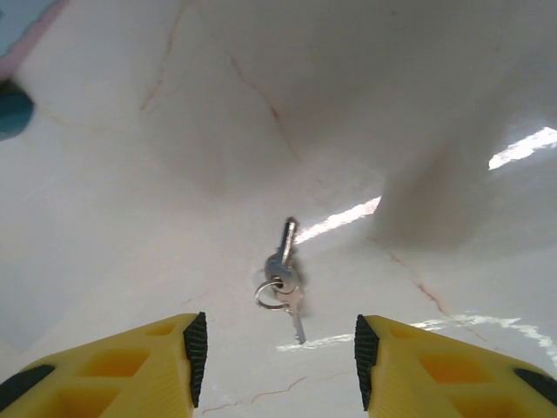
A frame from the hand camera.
The off-center distance of the key at (291, 300) from the gripper centerline is 0.4 cm to the right.
To be level with the key at (291, 300), the gripper must still advance 3.4 cm.
